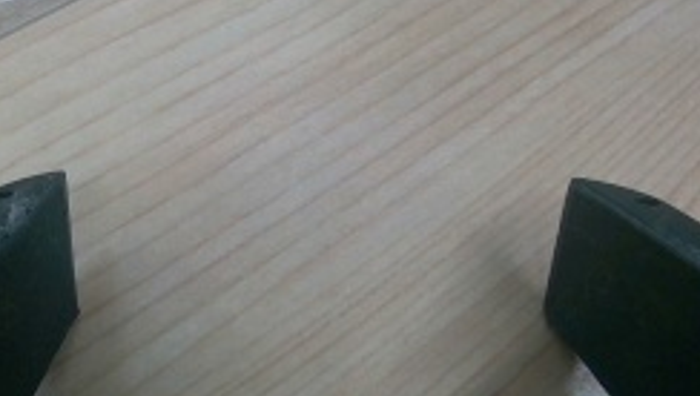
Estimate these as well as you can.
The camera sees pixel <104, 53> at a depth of 120 mm.
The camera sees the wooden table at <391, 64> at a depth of 127 mm.
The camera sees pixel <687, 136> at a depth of 128 mm.
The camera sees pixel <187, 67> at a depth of 121 mm.
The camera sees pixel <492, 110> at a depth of 125 mm.
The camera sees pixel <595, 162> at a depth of 123 mm.
